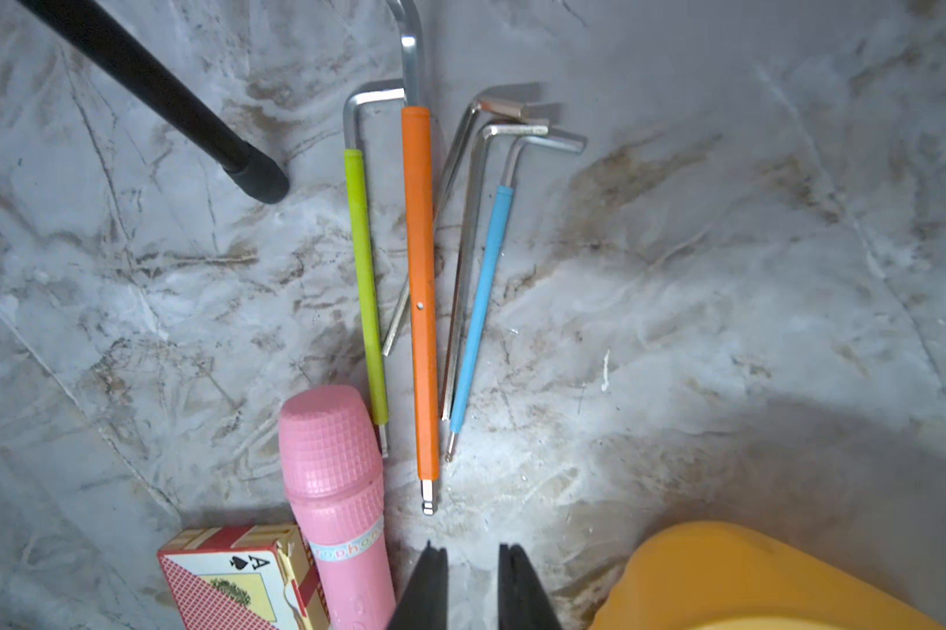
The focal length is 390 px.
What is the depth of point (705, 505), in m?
0.179
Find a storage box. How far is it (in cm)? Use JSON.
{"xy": [241, 574], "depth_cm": 22.3}
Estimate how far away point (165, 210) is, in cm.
20.4
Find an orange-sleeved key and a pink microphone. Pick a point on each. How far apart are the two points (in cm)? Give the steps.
Orange-sleeved key: pixel (415, 114), depth ≈ 15.2 cm
Pink microphone: pixel (326, 432), depth ≈ 16.6 cm
Offset in the image plane ≈ 12.5 cm
Depth offset = 16.6 - 15.2 = 1.4 cm
Straight-line distance = sqrt(offset in the image plane^2 + depth offset^2) = sqrt(12.5^2 + 1.4^2) = 12.6 cm
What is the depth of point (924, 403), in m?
0.152
